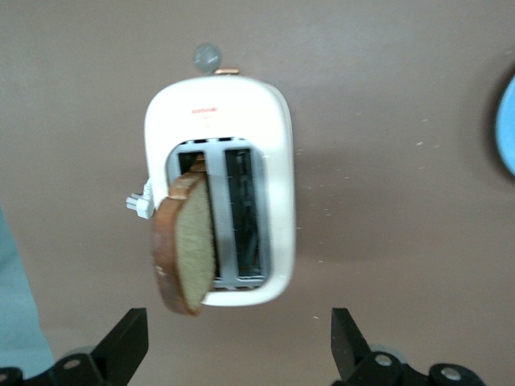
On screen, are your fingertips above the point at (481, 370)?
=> yes
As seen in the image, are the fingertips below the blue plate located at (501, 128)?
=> yes
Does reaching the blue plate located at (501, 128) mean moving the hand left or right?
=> right
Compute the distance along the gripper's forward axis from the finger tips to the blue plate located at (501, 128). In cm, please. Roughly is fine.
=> approximately 23 centimetres
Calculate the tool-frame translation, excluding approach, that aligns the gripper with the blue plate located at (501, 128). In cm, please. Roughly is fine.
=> right: 31 centimetres, up: 13 centimetres
